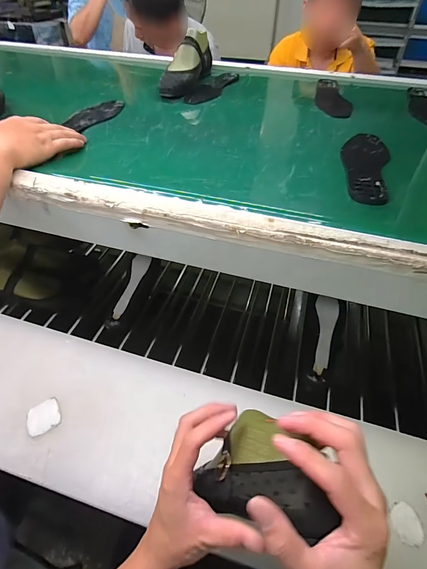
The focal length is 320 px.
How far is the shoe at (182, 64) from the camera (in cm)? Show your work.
Edges: (205, 31), (168, 99)
Actual size parallel to the image plane ≈ 19.3 cm
Apparent size = √((205 − 168)² + (99 − 31)²) = 77 px
Depth = focal length × actual size ÷ apparent size = 320 × 19.3 ÷ 77 = 80.2 cm
